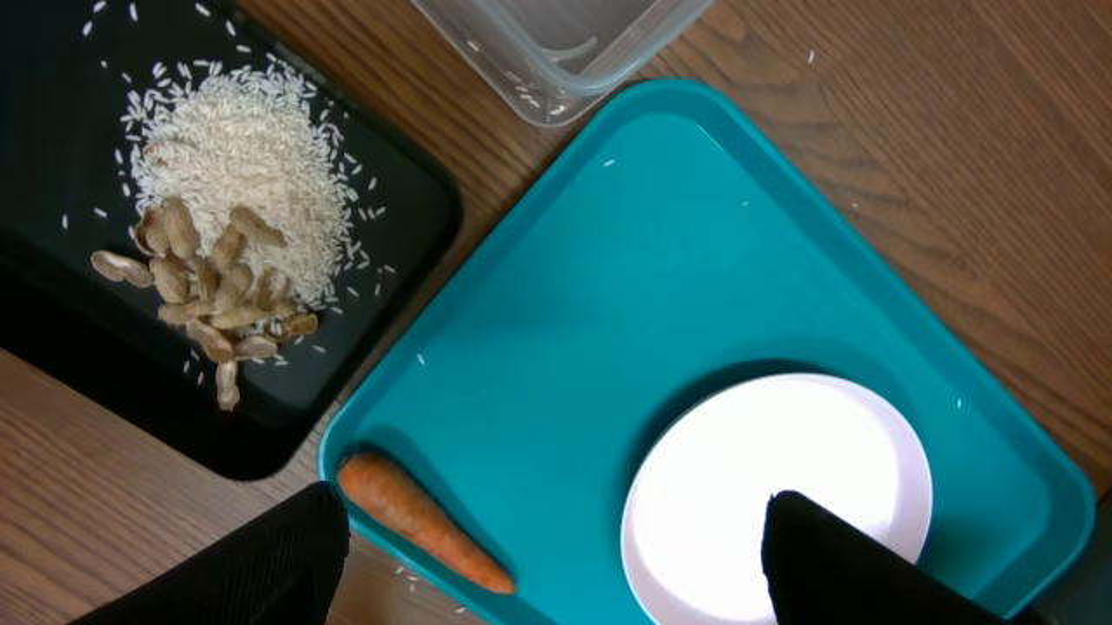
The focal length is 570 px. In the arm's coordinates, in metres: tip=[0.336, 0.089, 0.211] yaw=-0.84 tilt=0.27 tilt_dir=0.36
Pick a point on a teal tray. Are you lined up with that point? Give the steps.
Teal tray: at (673, 276)
Going straight down, the gripper lands at: (515, 298)
Offset right in the image ~ 0.085 m
Offset up in the image ~ 0.011 m
Image right, in the arm's axes = (cos(yaw), sin(yaw)) = (cos(-0.84), sin(-0.84)) = (0.667, -0.745)
Image up, in the arm's axes = (-sin(yaw), cos(yaw)) = (0.745, 0.667)
Move = offset right * image right + offset up * image up = 0.085 * (0.667, -0.745) + 0.011 * (0.745, 0.667) = (0.065, -0.056) m
Goal = tip + move = (0.336, 0.089) + (0.065, -0.056) = (0.401, 0.033) m
Distance to move = sqrt(0.065**2 + (-0.056)**2) = 0.086 m
Lined up (within 0.02 m)? 0.086 >= 0.02, so no
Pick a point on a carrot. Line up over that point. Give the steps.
Carrot: at (379, 488)
Going straight down, the gripper lands at: (515, 298)
Offset right in the image ~ -0.073 m
Offset up in the image ~ -0.098 m
Image right, in the arm's axes = (cos(yaw), sin(yaw)) = (cos(-0.84), sin(-0.84)) = (0.667, -0.745)
Image up, in the arm's axes = (-sin(yaw), cos(yaw)) = (0.745, 0.667)
Move = offset right * image right + offset up * image up = -0.073 * (0.667, -0.745) + (-0.098) * (0.745, 0.667) = (-0.122, -0.011) m
Goal = tip + move = (0.336, 0.089) + (-0.122, -0.011) = (0.214, 0.078) m
Distance to move = sqrt((-0.122)**2 + (-0.011)**2) = 0.122 m
Lined up before the move (within 0.02 m)? 0.122 >= 0.02, so no
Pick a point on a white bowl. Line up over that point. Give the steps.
White bowl: at (801, 433)
Going straight down, the gripper lands at: (515, 298)
Offset right in the image ~ 0.167 m
Offset up in the image ~ -0.081 m
Image right, in the arm's axes = (cos(yaw), sin(yaw)) = (cos(-0.84), sin(-0.84)) = (0.667, -0.745)
Image up, in the arm's axes = (-sin(yaw), cos(yaw)) = (0.745, 0.667)
Move = offset right * image right + offset up * image up = 0.167 * (0.667, -0.745) + (-0.081) * (0.745, 0.667) = (0.051, -0.178) m
Goal = tip + move = (0.336, 0.089) + (0.051, -0.178) = (0.387, -0.089) m
Distance to move = sqrt(0.051**2 + (-0.178)**2) = 0.185 m
Lined up before the move (within 0.02 m)? 0.185 >= 0.02, so no
